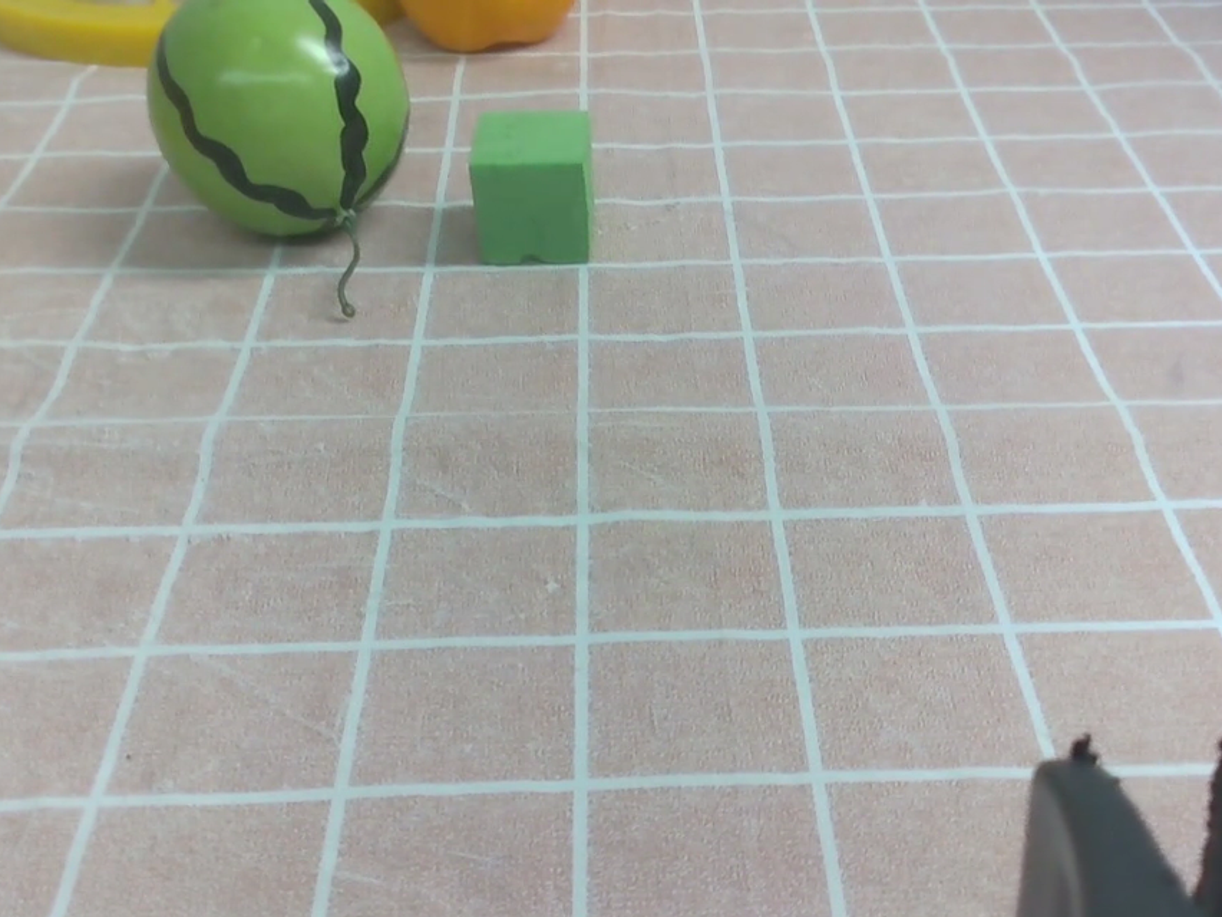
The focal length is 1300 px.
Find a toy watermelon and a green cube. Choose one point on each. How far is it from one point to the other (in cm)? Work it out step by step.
Toy watermelon: at (277, 88), depth ≈ 37.5 cm
Green cube: at (532, 145), depth ≈ 40.0 cm
Offset in the image plane ≈ 7.2 cm
Depth offset = 40.0 − 37.5 = 2.5 cm
Total distance = √(offset in the image plane² + depth offset²) = √(7.2² + 2.5²) = 7.6 cm
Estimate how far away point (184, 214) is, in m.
0.43
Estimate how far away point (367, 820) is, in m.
0.26
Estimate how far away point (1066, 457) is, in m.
0.34
